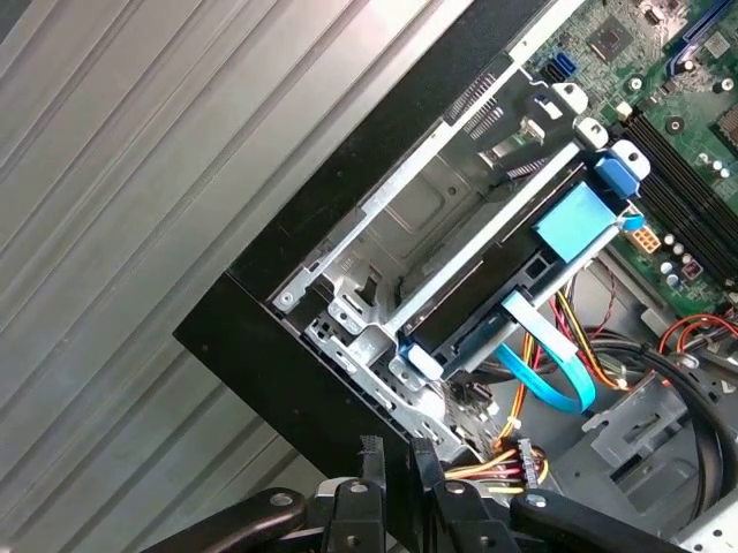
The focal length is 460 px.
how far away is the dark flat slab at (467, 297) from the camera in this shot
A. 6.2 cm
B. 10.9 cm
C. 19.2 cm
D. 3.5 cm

C.

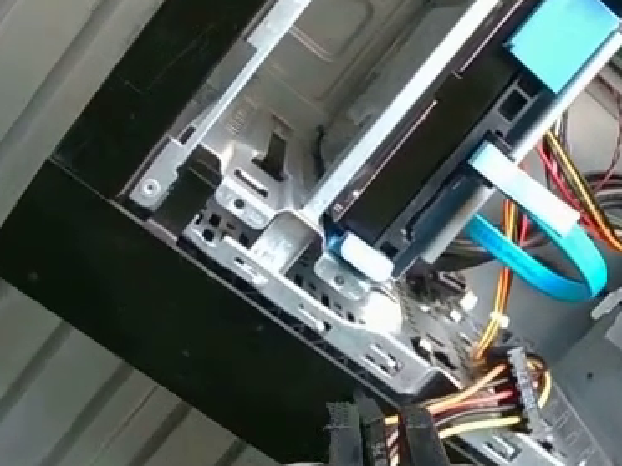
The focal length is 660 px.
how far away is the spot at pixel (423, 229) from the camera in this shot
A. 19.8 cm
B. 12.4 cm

A.

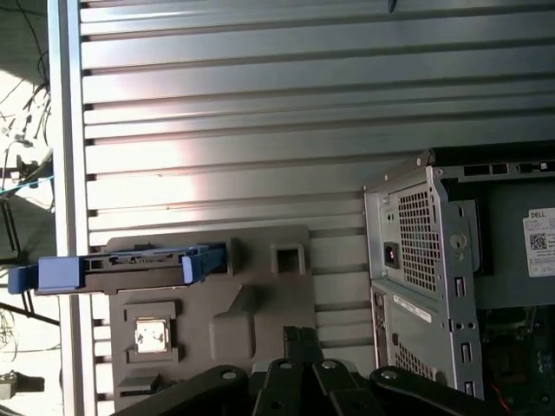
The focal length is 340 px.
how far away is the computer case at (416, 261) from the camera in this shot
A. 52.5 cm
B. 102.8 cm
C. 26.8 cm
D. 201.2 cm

C.

